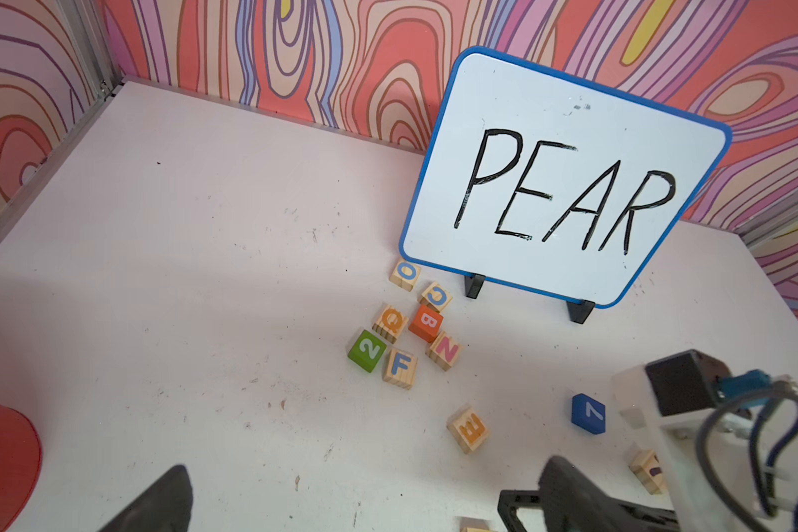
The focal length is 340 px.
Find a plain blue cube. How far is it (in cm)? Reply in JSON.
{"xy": [586, 407], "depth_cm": 37.0}
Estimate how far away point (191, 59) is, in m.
0.509
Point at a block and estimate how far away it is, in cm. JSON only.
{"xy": [369, 346], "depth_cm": 34.9}
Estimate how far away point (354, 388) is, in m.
0.340
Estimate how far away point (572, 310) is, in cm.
44.9
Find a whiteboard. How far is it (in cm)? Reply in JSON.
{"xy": [566, 169], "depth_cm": 36.2}
